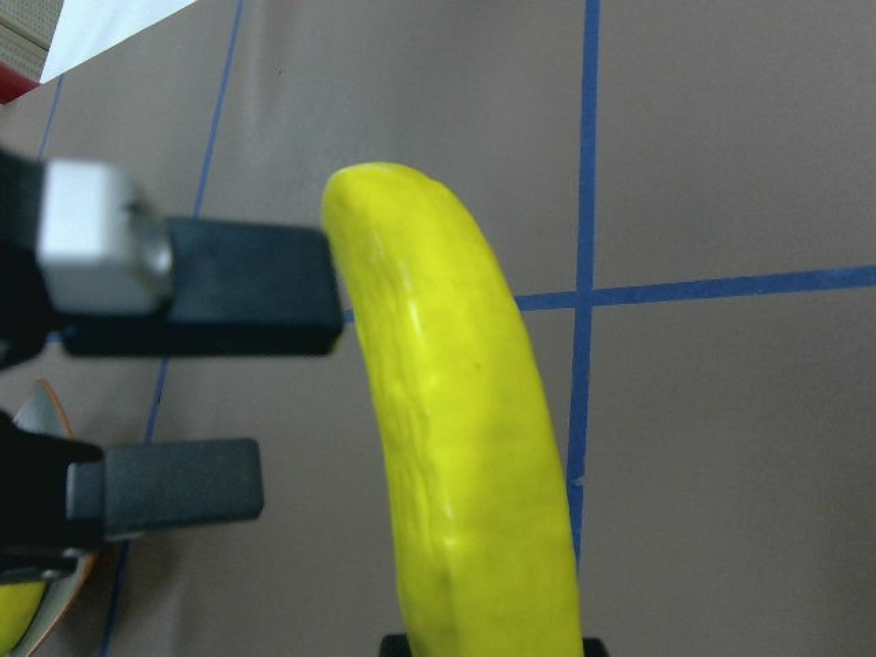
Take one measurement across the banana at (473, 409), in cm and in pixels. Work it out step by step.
Physical size ≈ 3.1 cm
Endpoints: (381, 428), (543, 395)
Apparent size = √((543 - 381)² + (428 - 395)²) = 165 px
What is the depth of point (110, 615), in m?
0.530
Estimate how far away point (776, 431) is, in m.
0.296
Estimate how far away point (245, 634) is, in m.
0.445
